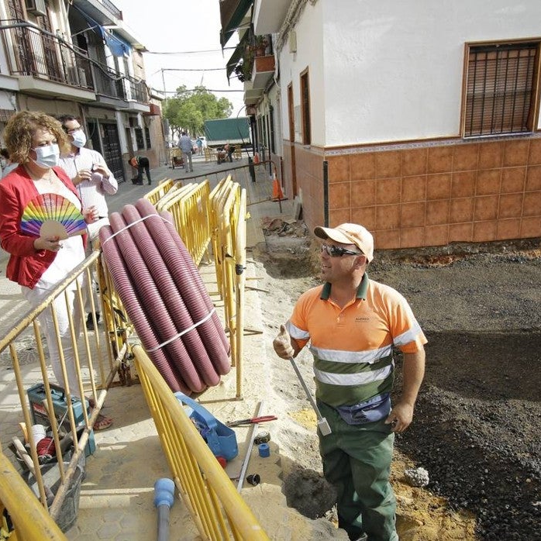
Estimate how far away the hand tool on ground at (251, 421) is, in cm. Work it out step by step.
Opposite edges: (227, 425), (277, 417)
Actual span ≈ 35.1 cm
Span in pixels = √((277 - 227)² + (425 - 417)²) = 51 px
Focal length ≈ 430 px
Depth = focal length × actual span / span in pixels = 430 × 35.1 / 51 = 295.9 cm
